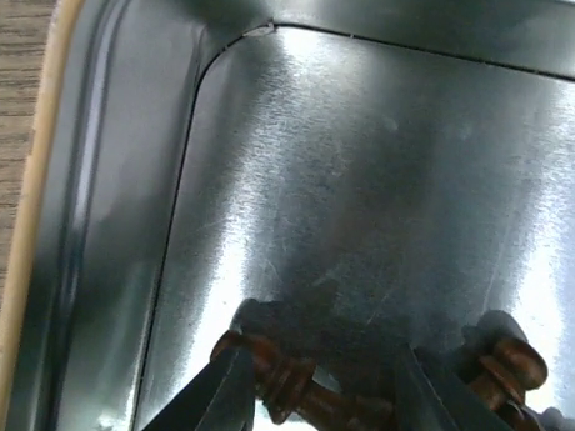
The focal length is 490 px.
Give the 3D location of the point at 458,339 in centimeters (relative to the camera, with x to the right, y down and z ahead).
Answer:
(3.8, 2.8, 10.7)

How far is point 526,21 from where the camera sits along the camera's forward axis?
2.80 inches

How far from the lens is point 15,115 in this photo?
121mm

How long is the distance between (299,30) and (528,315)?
0.263 feet

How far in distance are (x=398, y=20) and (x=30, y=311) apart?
75 mm

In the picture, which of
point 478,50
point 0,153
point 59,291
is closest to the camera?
point 59,291

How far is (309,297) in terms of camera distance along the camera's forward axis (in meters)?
0.11

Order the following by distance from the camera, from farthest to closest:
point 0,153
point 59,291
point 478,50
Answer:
point 0,153, point 478,50, point 59,291

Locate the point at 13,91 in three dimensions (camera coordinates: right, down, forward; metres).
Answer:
(-0.067, -0.030, 0.121)

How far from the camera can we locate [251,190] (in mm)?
110

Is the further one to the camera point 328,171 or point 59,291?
point 328,171

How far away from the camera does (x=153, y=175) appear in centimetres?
9.7

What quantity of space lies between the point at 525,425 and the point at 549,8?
79mm

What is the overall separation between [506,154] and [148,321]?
89 millimetres

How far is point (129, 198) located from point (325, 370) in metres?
0.06

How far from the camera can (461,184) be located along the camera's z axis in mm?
104

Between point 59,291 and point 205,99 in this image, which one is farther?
point 205,99

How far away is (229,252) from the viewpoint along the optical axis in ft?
0.37

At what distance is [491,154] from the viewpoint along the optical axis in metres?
0.10

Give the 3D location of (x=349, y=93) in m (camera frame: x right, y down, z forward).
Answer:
(0.014, -0.027, 0.105)

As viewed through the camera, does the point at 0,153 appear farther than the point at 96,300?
Yes

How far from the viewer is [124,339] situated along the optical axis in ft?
0.34

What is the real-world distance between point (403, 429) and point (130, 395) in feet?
0.21
